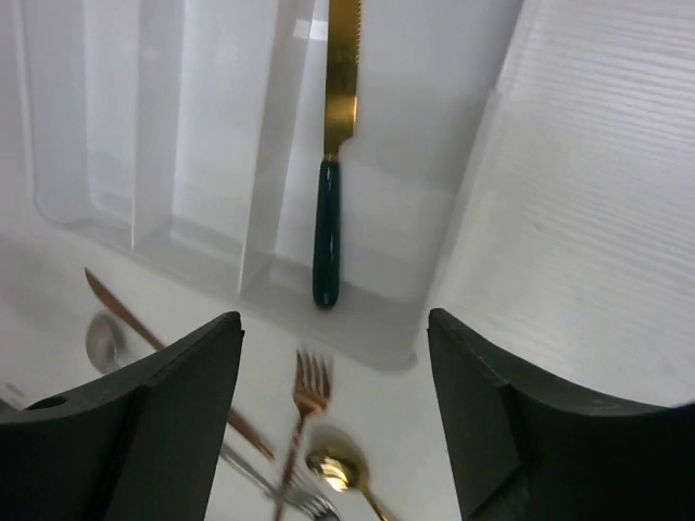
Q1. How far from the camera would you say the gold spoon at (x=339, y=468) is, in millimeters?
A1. 280 millimeters or so.

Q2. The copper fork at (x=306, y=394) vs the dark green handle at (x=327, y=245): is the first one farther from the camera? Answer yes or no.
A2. yes

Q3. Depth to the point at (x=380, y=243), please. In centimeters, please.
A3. 23.0 centimeters, roughly.

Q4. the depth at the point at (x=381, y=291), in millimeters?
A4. About 238 millimeters from the camera.

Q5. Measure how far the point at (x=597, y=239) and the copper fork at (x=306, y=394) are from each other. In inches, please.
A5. Close to 7.7 inches.

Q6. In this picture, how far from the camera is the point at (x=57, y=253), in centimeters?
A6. 35.3 centimeters or so.

